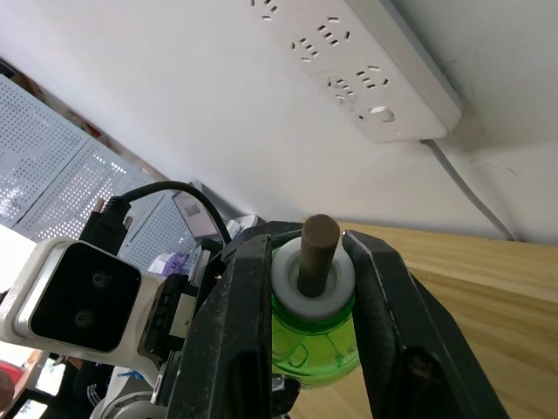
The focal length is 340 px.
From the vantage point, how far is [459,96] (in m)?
0.25

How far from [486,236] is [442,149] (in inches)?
6.26

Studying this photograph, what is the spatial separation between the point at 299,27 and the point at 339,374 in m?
0.23

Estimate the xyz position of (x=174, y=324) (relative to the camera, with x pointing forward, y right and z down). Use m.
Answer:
(0.160, -0.050, 0.055)

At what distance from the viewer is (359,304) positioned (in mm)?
84

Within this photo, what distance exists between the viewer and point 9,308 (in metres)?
0.14

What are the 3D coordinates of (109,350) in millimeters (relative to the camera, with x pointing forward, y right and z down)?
(159, -81, 67)

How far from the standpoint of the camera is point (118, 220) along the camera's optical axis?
7.47 inches

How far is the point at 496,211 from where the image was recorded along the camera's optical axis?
358 millimetres

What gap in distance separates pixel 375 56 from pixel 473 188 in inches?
7.71

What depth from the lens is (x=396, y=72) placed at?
0.23 meters

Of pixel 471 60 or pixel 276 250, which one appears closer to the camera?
pixel 276 250

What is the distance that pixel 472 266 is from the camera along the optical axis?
0.36m

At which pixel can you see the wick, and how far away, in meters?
[316, 249], 0.070 meters

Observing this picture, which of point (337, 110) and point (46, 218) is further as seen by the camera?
point (46, 218)

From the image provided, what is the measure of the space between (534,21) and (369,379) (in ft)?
0.70

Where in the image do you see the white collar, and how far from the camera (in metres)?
(287, 278), 0.085 metres

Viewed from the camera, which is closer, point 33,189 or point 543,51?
point 543,51

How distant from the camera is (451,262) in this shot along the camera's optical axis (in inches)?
15.19
